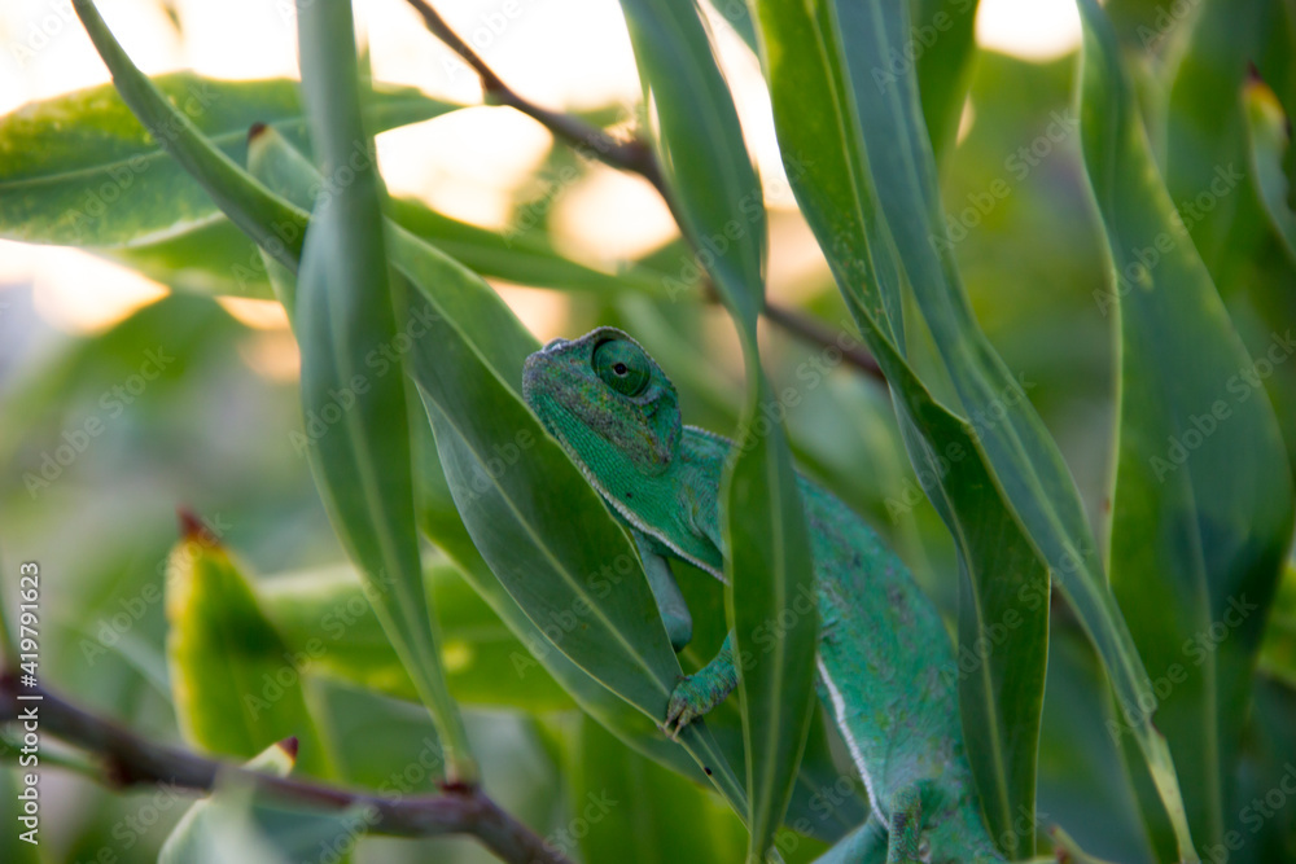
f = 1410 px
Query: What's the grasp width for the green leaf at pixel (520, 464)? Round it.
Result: 2 centimeters
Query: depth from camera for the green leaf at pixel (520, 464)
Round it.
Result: 19 centimeters
